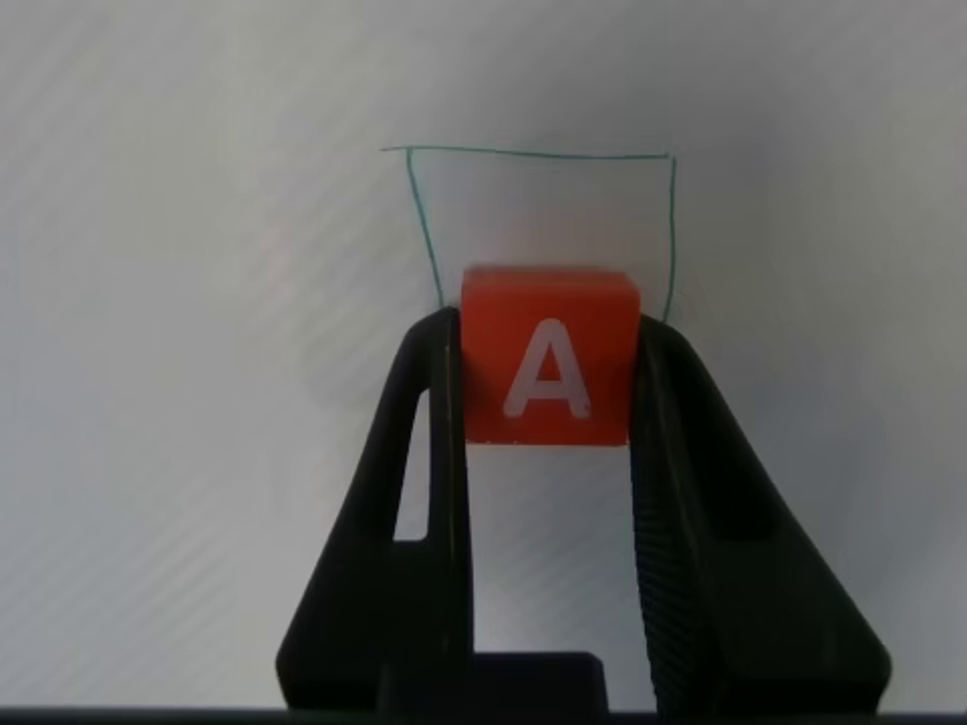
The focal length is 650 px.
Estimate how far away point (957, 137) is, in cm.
11.6
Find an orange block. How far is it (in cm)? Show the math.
Location: (546, 319)
Opposite edges: (462, 356), (633, 356)
Size in pixels = 633 - 462 = 171 px
Real size ~ 2.8 cm
Distance from the camera = focal length * real size / size in pixels = 650 * 2.8 / 171 = 10.6 cm
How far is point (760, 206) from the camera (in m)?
0.120
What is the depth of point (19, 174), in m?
0.118
